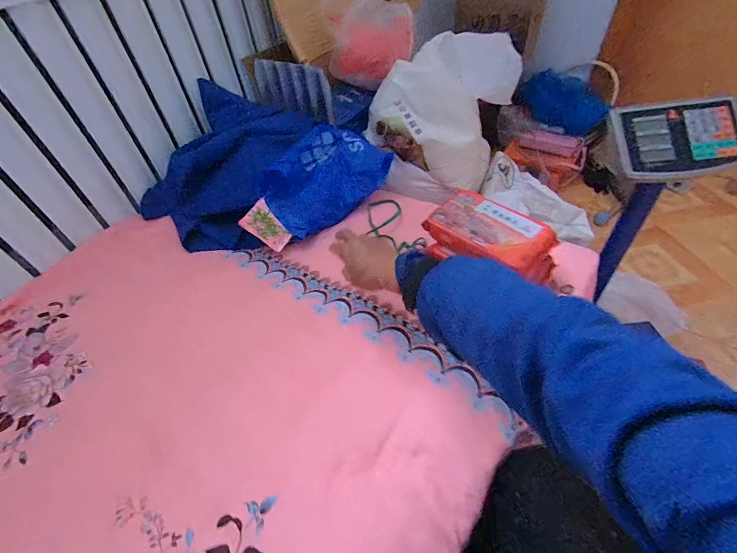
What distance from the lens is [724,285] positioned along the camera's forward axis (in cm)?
109.9

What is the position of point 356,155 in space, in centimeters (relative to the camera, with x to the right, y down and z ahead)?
(-2.6, -26.9, 76.9)

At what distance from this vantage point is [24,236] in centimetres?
71.2

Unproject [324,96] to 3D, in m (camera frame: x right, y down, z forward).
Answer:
(-0.107, -0.440, 0.842)

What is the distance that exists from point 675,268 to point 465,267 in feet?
3.919

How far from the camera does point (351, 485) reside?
16.90 inches

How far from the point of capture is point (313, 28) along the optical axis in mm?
953

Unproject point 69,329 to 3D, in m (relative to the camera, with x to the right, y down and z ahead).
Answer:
(-0.560, 0.099, 0.647)

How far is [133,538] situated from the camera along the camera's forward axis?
1.317ft

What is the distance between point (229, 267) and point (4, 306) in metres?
0.443

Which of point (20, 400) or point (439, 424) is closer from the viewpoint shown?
point (439, 424)

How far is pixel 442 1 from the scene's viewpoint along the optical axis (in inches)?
58.60

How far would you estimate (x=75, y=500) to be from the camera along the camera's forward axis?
44.1cm

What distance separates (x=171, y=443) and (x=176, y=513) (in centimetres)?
9.5

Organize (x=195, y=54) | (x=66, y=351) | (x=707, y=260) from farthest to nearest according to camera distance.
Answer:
1. (x=707, y=260)
2. (x=195, y=54)
3. (x=66, y=351)

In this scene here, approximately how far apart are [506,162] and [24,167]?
3.695ft

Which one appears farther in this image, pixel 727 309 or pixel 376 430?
pixel 727 309

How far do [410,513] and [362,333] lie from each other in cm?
25.2

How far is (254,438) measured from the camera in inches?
18.99

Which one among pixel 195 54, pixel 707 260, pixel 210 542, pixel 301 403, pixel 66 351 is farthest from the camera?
pixel 707 260

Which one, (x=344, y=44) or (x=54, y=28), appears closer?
(x=54, y=28)

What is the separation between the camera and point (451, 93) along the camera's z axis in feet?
2.836

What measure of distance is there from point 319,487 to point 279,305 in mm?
315
